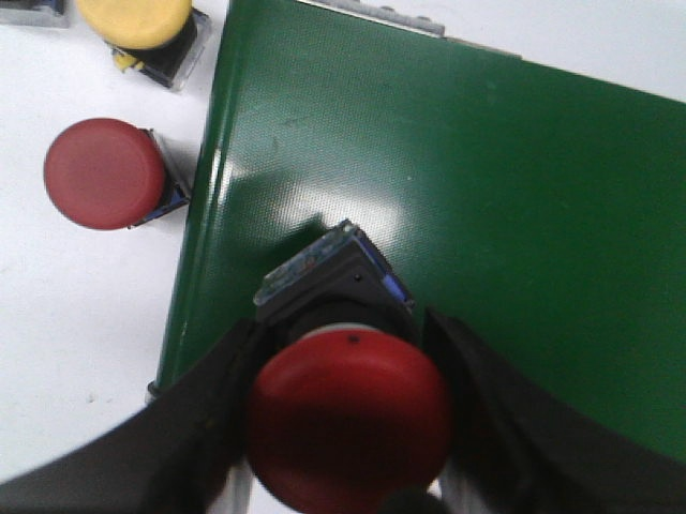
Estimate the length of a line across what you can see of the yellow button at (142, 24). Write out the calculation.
True span ~ 3.1 cm
Endpoints: (88, 24), (183, 24)
Apparent span = 183 - 88 = 95 px
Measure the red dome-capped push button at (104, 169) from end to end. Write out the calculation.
True span ~ 3.7 cm
Endpoints: (104, 119), (104, 228)
Apparent span = 228 - 119 = 109 px
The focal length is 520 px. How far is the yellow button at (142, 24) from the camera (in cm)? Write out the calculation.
Depth = focal length * true span / apparent span = 520 * 3.1 / 95 = 17.0 cm
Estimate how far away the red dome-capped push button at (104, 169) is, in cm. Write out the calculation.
Depth = focal length * true span / apparent span = 520 * 3.7 / 109 = 17.7 cm
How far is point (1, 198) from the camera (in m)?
0.242
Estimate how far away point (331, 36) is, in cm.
19.2
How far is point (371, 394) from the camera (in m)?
0.092
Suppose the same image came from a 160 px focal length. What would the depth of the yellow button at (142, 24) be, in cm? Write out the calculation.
Depth = focal length * true span / apparent span = 160 * 3.1 / 95 = 5.2 cm
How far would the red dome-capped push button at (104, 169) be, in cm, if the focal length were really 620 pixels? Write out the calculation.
Depth = focal length * true span / apparent span = 620 * 3.7 / 109 = 21.0 cm
